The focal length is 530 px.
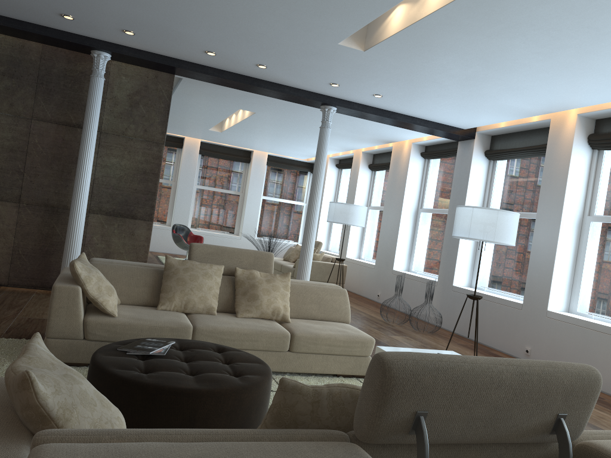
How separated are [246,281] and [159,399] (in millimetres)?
2076

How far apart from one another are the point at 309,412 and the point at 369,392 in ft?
0.66

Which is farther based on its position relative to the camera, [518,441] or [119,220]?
[119,220]

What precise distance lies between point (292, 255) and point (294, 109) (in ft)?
13.4

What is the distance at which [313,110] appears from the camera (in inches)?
317

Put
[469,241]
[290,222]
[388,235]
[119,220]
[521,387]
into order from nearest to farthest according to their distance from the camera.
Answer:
1. [521,387]
2. [119,220]
3. [469,241]
4. [388,235]
5. [290,222]

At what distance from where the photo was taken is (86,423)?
4.86ft

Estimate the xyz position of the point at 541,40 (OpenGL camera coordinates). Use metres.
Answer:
(1.90, 1.52, -4.25)

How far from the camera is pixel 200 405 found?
8.70ft

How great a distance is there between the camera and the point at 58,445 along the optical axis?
1.15 meters

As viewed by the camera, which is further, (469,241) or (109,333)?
(469,241)

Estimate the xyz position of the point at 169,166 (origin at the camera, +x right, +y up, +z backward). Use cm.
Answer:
(-354, 162, -1375)

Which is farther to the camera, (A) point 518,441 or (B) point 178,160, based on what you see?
(B) point 178,160

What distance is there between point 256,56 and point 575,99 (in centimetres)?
346

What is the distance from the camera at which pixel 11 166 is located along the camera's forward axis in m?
6.20

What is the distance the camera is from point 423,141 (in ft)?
30.5

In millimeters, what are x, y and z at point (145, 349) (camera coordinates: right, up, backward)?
(-941, -709, -3121)

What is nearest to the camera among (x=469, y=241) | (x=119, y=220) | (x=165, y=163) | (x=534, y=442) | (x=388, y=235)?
(x=534, y=442)

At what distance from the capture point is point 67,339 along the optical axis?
3698mm

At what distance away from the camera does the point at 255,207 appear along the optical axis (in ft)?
46.7

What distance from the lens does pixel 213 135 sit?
12.3m

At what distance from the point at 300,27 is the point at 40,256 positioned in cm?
413

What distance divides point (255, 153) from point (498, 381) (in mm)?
13018
